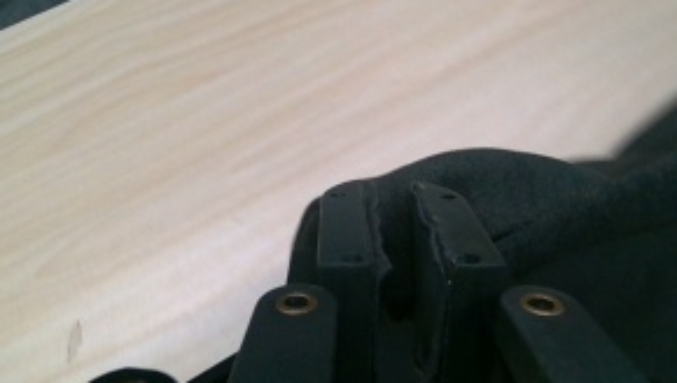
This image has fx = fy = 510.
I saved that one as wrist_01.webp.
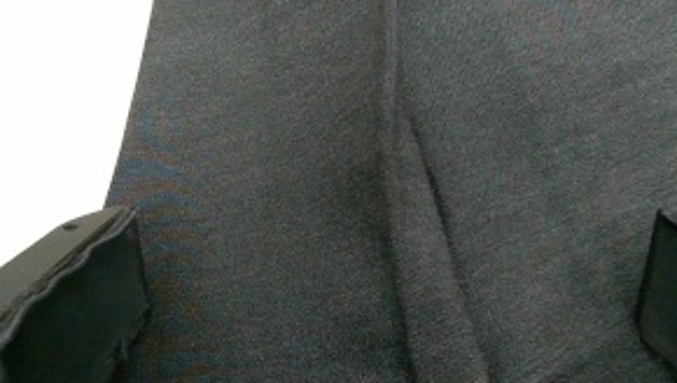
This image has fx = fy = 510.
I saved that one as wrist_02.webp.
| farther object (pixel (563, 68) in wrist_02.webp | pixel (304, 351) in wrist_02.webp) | Pixel (563, 68) in wrist_02.webp |
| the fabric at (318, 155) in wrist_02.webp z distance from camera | 12.3cm |
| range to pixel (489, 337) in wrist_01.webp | 7.9cm |
